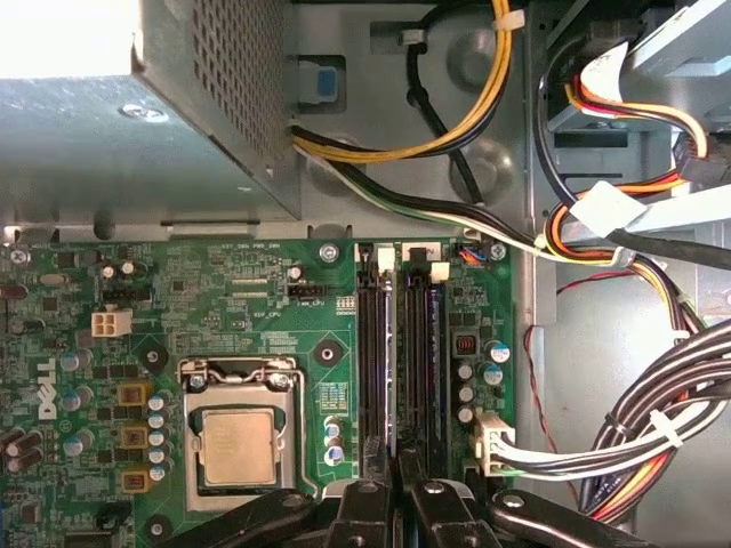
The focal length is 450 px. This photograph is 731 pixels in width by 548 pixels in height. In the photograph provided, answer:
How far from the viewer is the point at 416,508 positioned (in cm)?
9.9

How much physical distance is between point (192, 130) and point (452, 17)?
0.176 m

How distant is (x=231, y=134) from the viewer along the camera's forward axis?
93mm

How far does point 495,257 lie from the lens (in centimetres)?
19.5

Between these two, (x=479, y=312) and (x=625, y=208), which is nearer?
(x=625, y=208)

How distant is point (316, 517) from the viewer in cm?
9.6

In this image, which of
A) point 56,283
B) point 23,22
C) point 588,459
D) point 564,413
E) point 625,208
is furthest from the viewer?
point 564,413

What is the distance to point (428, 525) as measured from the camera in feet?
0.285

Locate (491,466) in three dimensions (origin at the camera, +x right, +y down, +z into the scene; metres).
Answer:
(0.050, 0.073, 0.176)

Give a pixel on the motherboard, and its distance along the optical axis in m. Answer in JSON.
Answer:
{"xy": [229, 332], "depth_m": 0.195}

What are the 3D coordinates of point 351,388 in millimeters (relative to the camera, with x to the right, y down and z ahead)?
(-5, 47, 196)

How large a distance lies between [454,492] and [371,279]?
97 mm

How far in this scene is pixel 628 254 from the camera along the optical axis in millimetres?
165

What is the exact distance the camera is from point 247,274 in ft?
0.639

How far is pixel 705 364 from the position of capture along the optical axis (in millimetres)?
139

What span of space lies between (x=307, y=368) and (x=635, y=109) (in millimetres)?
150

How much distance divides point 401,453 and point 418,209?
100 millimetres

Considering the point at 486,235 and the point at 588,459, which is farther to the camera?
the point at 486,235

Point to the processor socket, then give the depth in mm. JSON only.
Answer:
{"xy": [233, 441], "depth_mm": 189}
